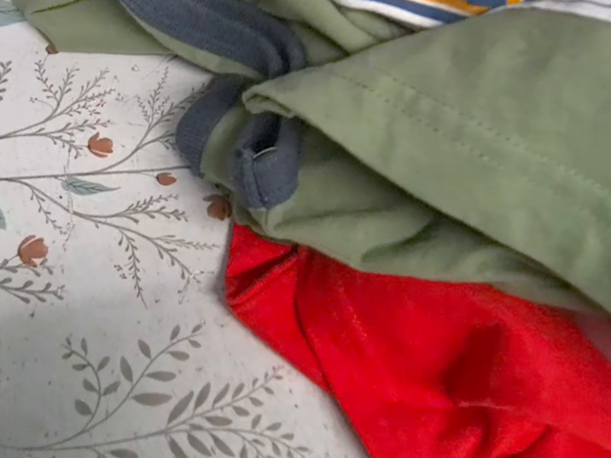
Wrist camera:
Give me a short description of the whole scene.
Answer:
Several pieces of fabric are heaped on a pale surface printed with leafy sprigs and small flowers. A green piece with dark blue-grey edging lies over a bright red one. Part of a striped piece shows at the top edge.
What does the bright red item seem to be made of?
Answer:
It seems to be made of soft fabric.
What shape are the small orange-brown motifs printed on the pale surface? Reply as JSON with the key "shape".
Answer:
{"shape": "flower or bud"}
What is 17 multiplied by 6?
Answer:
17 multiplied by 6 is 102.
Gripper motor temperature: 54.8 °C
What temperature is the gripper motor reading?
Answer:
The gripper motor is reading 54.8 °C.
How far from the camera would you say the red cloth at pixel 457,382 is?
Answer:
0.208 m
